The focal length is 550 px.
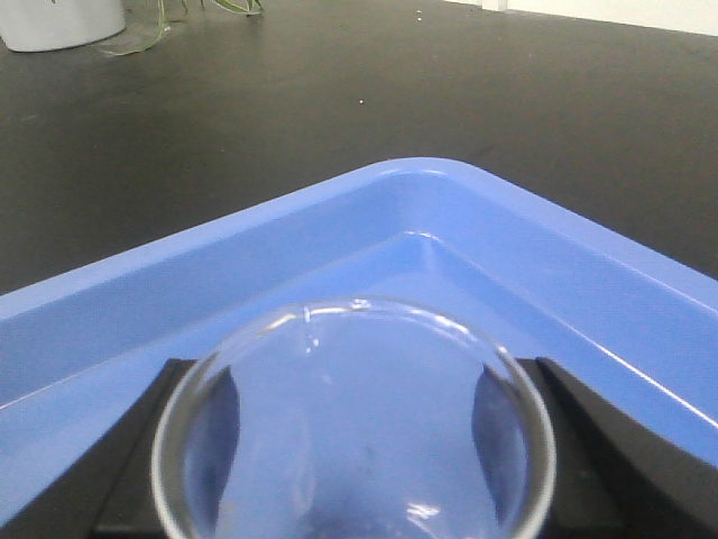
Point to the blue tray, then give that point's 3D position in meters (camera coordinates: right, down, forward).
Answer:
[449,201], at (0.040, -0.022, 0.244)

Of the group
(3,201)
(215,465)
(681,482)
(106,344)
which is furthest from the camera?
(3,201)

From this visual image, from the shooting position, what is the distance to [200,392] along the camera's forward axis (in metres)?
0.096

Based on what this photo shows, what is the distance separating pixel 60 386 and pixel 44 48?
0.584m

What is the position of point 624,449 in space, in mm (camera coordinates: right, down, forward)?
(37, 27, 77)

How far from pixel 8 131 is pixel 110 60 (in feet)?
0.684

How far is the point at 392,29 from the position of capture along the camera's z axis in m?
0.673

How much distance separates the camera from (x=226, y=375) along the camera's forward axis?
104mm

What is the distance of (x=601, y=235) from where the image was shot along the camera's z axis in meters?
0.201

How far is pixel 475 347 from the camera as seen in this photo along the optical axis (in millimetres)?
107

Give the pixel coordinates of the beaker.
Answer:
[353, 442]

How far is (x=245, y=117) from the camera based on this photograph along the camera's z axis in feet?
1.466

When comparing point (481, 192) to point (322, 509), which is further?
point (481, 192)

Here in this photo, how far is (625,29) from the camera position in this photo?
22.71 inches

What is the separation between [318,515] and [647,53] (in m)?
0.540

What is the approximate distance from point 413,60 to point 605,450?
20.68 inches

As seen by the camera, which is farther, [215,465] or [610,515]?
[215,465]

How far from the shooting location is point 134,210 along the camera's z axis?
32.2 centimetres

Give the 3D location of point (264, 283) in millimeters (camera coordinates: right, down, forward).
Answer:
(-38, 13, 224)
